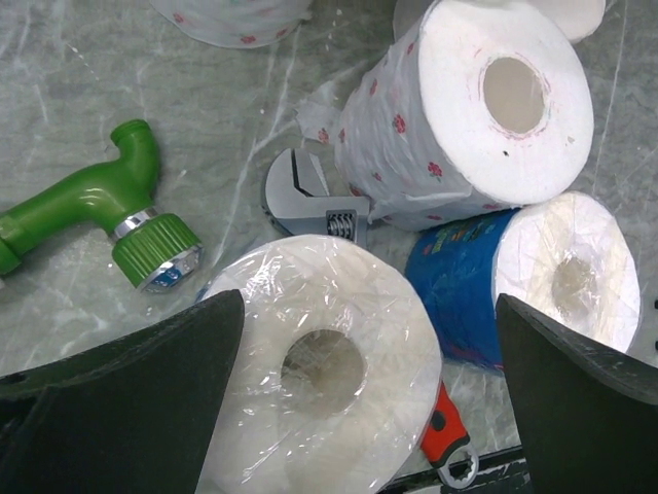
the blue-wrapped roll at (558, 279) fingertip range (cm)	13.4
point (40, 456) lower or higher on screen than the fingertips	lower
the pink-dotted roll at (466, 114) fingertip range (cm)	10.6
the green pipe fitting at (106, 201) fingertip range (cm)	15.2
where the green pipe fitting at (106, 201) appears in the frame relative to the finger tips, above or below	above
